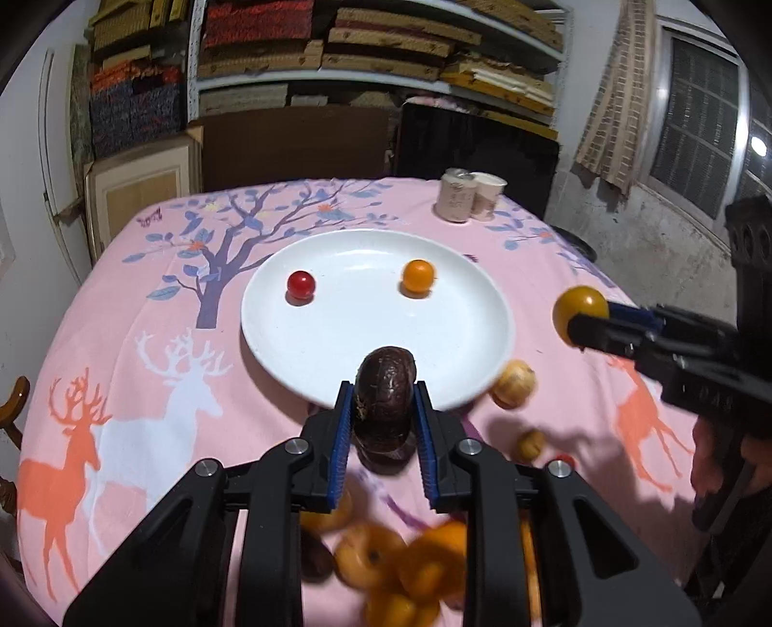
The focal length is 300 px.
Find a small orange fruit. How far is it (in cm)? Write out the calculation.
Position in the image: (419, 273)
Edge pixels: (418, 259), (418, 293)
Span in pixels = 293 - 259 = 34 px
Actual span ≈ 3.6 cm
Depth = focal length × actual span / span in pixels = 300 × 3.6 / 34 = 31.8 cm
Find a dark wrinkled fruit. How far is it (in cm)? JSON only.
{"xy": [317, 562], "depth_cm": 11.2}
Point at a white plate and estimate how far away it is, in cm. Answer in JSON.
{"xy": [457, 332], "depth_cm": 29.0}
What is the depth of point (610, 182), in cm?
102.0
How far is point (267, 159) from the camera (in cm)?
107.5
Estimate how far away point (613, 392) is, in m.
0.252
